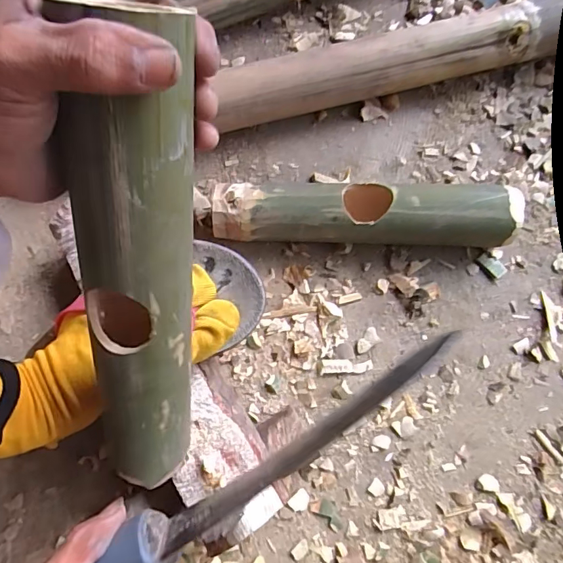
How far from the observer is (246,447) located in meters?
0.348

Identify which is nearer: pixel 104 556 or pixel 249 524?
pixel 104 556

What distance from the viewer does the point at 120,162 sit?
19.3cm

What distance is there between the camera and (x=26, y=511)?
411 mm

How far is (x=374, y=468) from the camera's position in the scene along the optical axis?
42.0 centimetres

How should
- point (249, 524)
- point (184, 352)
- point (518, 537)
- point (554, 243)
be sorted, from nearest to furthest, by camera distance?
point (184, 352)
point (249, 524)
point (518, 537)
point (554, 243)

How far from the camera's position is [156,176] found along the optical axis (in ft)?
0.657

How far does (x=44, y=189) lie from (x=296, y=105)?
299mm

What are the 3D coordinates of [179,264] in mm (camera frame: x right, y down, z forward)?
(-51, -9, 235)

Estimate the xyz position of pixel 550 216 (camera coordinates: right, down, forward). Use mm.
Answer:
(263, -63, 461)

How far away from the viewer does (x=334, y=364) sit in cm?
43.6

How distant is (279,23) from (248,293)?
32.2 cm

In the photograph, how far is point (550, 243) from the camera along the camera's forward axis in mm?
456

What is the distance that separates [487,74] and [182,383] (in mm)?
436

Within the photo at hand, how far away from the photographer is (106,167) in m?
0.195

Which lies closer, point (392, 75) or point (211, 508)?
point (211, 508)

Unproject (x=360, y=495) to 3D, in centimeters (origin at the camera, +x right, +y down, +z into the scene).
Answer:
(6.9, 18.8, 41.5)

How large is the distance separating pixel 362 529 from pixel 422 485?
6.5 cm

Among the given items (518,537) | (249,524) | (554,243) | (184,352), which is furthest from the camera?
(554,243)

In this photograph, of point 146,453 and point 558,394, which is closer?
point 146,453

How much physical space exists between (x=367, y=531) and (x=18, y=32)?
424mm

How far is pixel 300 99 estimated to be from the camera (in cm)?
45.2

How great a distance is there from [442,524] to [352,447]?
0.099 meters
